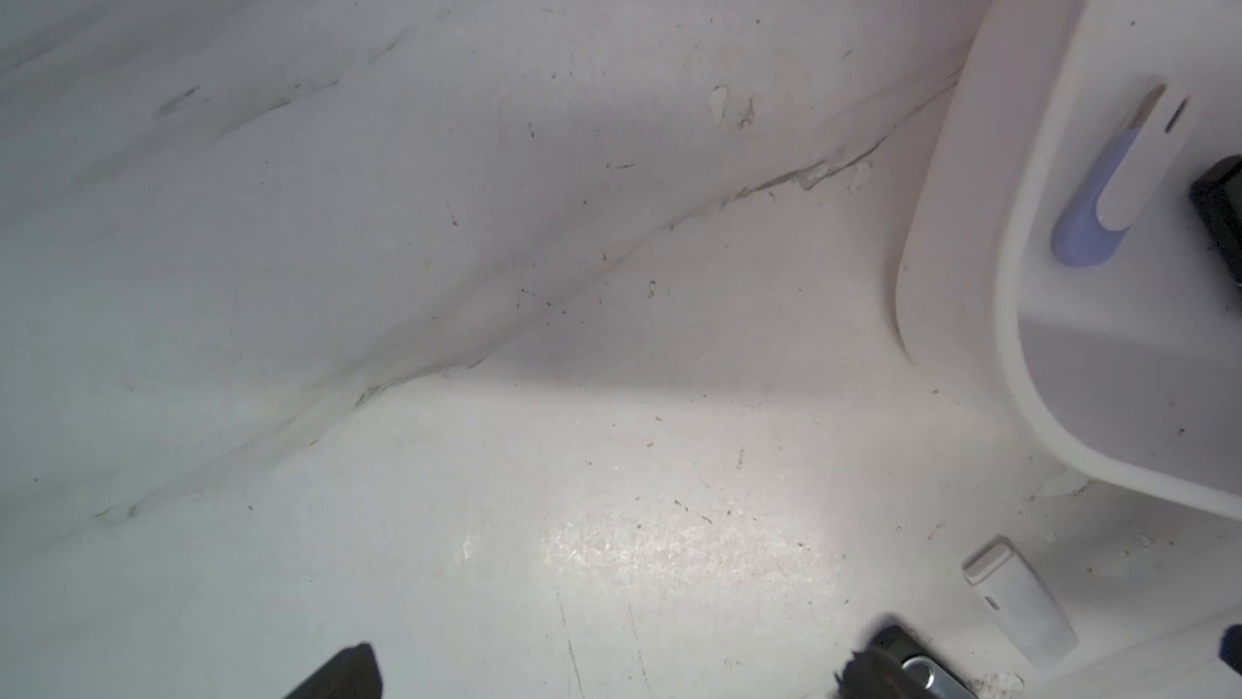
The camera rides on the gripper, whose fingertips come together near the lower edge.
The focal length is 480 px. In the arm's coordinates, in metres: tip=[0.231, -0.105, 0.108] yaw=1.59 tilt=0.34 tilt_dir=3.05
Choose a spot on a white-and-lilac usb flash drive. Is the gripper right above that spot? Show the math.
White-and-lilac usb flash drive: at (1123, 179)
Spot straight below the gripper: (609, 508)
Error right in the image ≈ 0.174 m
Error up in the image ≈ 0.111 m
Image right, in the arm's axes = (cos(yaw), sin(yaw)) = (cos(1.59), sin(1.59)) = (-0.019, 1.000)
Image up, in the arm's axes = (-sin(yaw), cos(yaw)) = (-1.000, -0.019)
Move = error right · image right + error up · image up = 0.174 · (-0.019, 1.000) + 0.111 · (-1.000, -0.019) = (-0.114, 0.172) m
Goal = tip + move = (0.231, -0.105) + (-0.114, 0.172) = (0.117, 0.067) m
Length of the move = √((-0.114)² + 0.172²) = 0.206 m
Lined up (within 0.02 m)? 0.206 ≥ 0.02, so no
